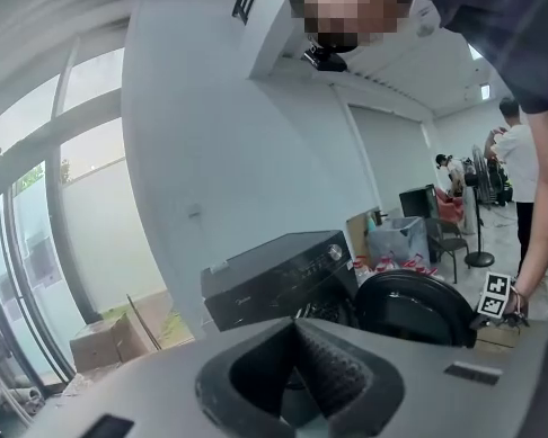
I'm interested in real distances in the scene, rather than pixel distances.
Can you estimate how far the spot at 264,225 is from the spot at 182,230? Tell me briefly. Answer: Just about 2.1 feet.
Next, the distance between the spot at 175,320 and the spot at 321,307. Tell me briefly. Answer: Around 4.7 feet, point to point.
Taking the spot at 182,230 as the closer one, how much farther is the spot at 347,189? Tell me briefly. Answer: Something like 2.1 feet.
Can you see whether the spot at 321,307 or the spot at 175,320 is farther from the camera? Answer in a sentence. Answer: The more distant is the spot at 175,320.
